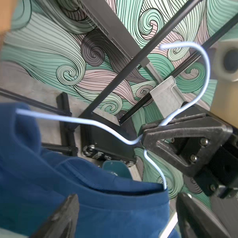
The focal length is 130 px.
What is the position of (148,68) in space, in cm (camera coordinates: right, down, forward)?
(16.0, -25.5, 71.0)

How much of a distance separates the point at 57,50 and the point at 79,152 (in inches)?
15.42

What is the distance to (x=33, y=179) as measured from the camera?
4.87 inches

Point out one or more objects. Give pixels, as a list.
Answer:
- pale blue wire hanger [208, 69]
- navy t-shirt [21, 164]

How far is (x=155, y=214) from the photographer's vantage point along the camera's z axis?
16.7 cm

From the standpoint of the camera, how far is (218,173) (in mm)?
131

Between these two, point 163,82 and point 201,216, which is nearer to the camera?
point 201,216

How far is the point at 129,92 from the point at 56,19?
482 millimetres

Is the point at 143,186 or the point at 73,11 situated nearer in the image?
the point at 143,186

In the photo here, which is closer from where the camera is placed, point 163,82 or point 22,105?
point 22,105

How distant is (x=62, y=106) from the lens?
1.844 feet

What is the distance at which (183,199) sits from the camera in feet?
0.26

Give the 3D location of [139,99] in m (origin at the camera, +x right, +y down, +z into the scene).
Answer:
(0.145, -0.124, 0.918)

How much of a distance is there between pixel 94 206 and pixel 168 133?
10.7 centimetres

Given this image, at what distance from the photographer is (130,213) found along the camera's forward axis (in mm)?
155

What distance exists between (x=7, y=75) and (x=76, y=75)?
0.837 ft

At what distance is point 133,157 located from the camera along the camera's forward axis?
2.162ft

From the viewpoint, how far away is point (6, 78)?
0.48 m
